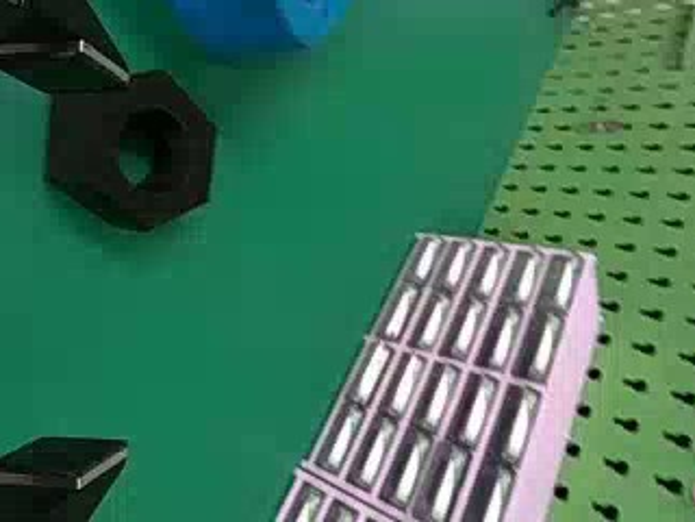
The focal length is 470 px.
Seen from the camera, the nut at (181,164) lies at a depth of 314 mm.
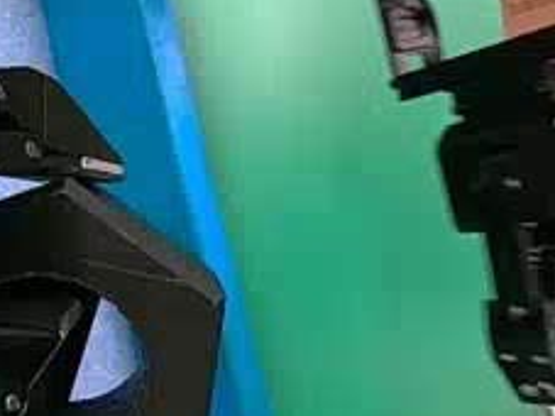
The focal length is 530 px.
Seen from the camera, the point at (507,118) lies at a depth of 204 mm.
